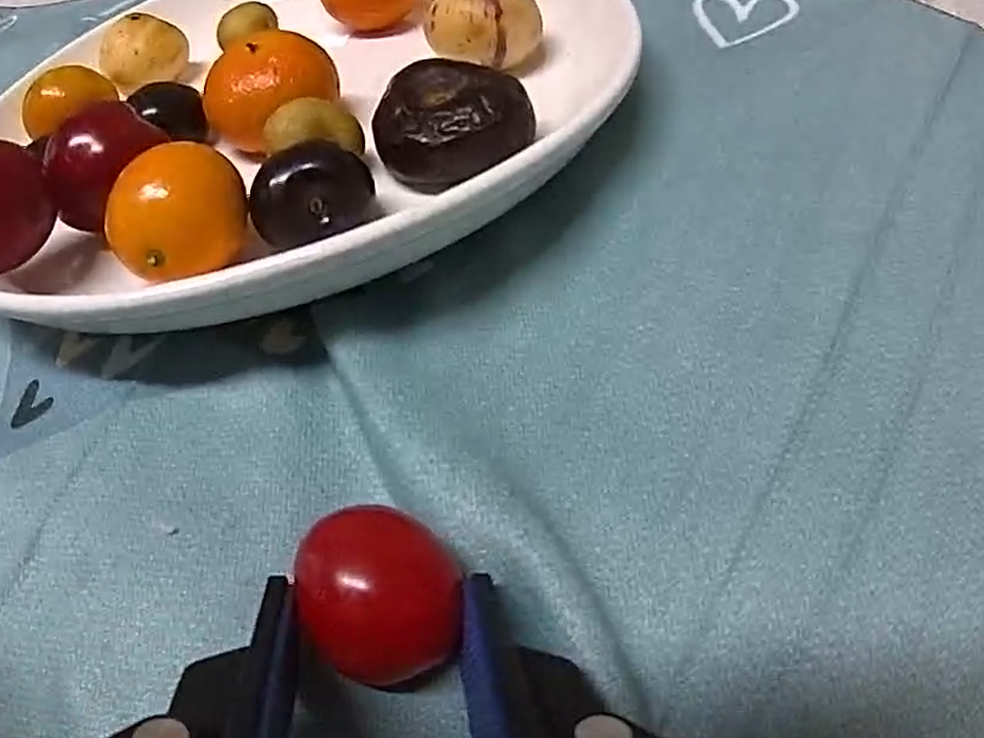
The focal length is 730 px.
The red fruit at (377, 590) is placed, relative to the teal cloth at (898, 428), to the left in this shot.
To get to the spot where the white oval plate at (120, 300) is, the red fruit at (377, 590) should go, by the camera's axes, 57 mm left, 52 mm up and 39 mm forward.
Toward the red fruit at (377, 590), the teal cloth at (898, 428) must move in the image in this vertical direction: down.
